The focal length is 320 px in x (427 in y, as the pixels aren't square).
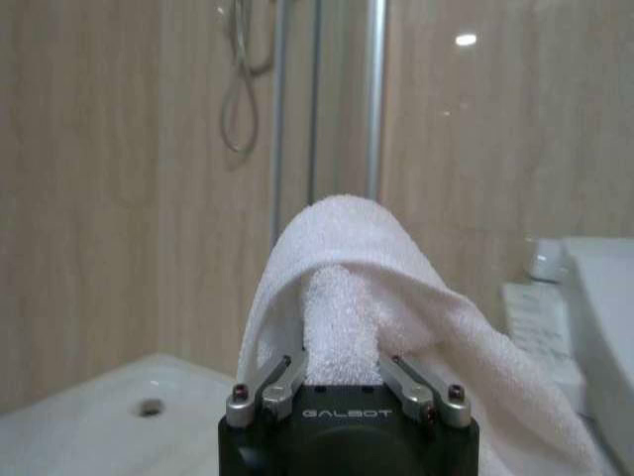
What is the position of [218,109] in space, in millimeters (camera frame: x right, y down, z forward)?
(-364, -354, 1128)

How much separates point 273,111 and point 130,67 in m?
0.524

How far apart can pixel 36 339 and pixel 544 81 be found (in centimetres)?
140.7

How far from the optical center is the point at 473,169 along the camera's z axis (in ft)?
2.700

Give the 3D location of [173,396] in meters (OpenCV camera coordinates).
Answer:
(-0.505, 0.388, 1.091)

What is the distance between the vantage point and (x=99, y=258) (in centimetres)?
103.9

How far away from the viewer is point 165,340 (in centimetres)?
124.1

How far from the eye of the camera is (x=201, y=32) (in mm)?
1147

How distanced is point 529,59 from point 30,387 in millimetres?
1444

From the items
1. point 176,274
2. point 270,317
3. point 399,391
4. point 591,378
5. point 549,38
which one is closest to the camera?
point 399,391

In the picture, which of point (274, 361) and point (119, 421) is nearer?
point (274, 361)

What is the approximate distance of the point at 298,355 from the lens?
0.161m

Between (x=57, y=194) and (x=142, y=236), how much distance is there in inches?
11.38

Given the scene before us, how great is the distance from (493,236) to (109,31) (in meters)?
1.245

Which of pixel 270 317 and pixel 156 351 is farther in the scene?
pixel 156 351

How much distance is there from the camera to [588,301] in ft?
1.445

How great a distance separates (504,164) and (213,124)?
3.010ft

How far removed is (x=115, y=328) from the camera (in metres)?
1.098

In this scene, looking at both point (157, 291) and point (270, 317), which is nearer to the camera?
point (270, 317)

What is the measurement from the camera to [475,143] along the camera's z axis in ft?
2.678

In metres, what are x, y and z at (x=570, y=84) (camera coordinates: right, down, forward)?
(0.562, -0.271, 0.727)

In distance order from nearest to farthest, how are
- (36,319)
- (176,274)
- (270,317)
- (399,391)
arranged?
1. (399,391)
2. (270,317)
3. (36,319)
4. (176,274)

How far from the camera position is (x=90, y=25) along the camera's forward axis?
38.50 inches
